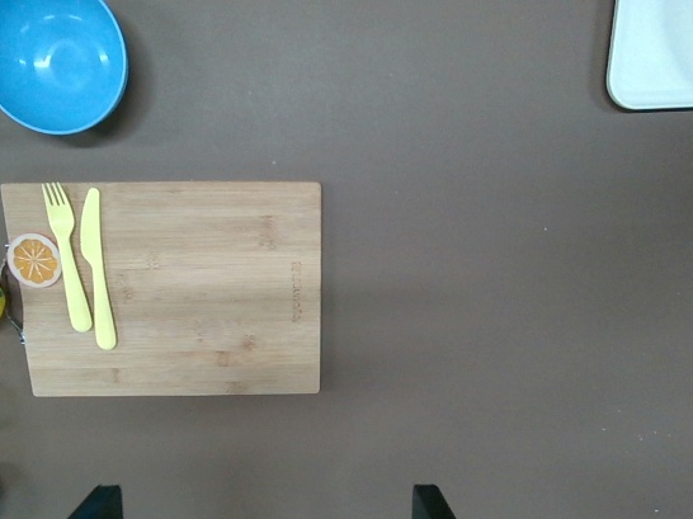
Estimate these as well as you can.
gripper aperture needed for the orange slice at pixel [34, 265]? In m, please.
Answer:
0.056 m
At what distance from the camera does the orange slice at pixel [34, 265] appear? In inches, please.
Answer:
20.4 in
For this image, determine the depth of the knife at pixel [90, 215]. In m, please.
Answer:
0.508 m
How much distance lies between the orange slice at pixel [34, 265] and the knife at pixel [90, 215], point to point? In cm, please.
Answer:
8.3 cm
